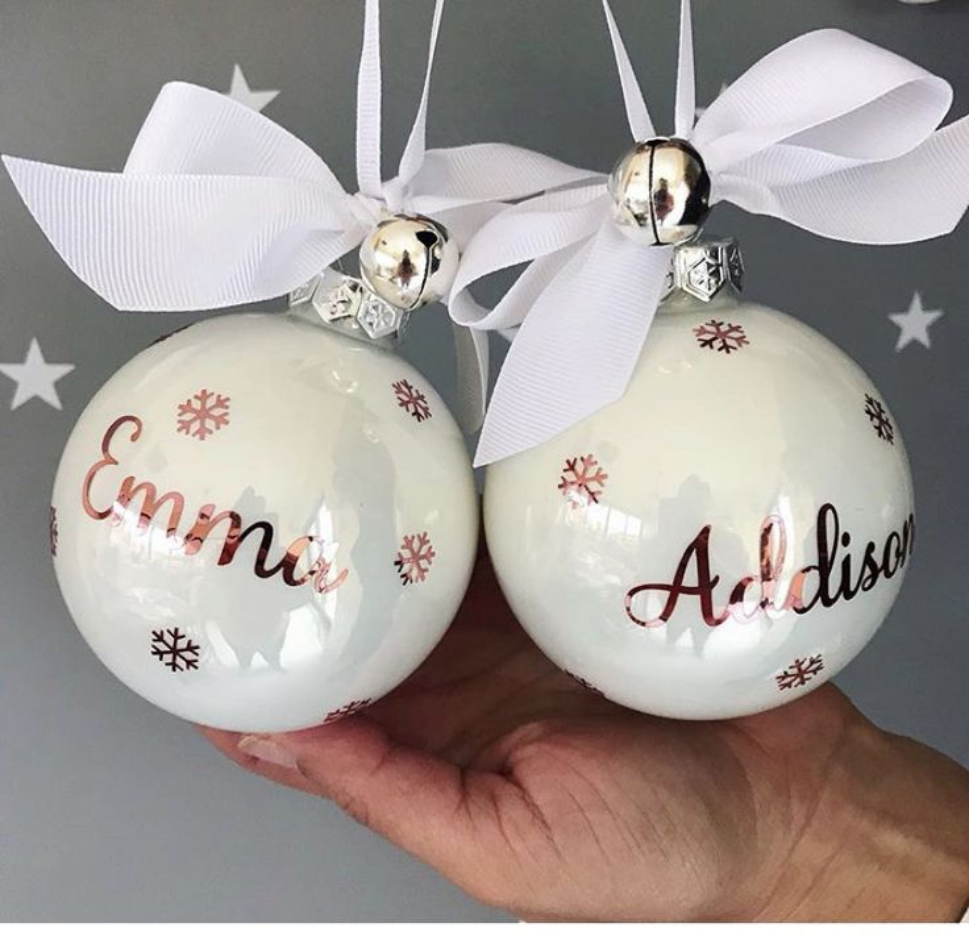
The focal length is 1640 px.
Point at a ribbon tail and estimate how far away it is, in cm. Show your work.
Pixel: (576, 345)
Edges: (486, 464), (644, 250)
Size in the image = √((644 - 486)² + (464 - 250)²) = 266 px
Physical size ≈ 5.0 cm
Depth = focal length × physical size / size in the image = 1640 × 5.0 / 266 = 30.8 cm
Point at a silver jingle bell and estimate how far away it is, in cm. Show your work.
Pixel: (660, 192)
Edges: (653, 245), (668, 137)
Size in the image = √((668 - 653)² + (245 - 137)²) = 109 px
Physical size ≈ 2.0 cm
Depth = focal length × physical size / size in the image = 1640 × 2.0 / 109 = 30.1 cm
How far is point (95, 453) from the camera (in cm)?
31.2
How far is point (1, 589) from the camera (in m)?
0.402
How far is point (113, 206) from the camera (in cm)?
31.2
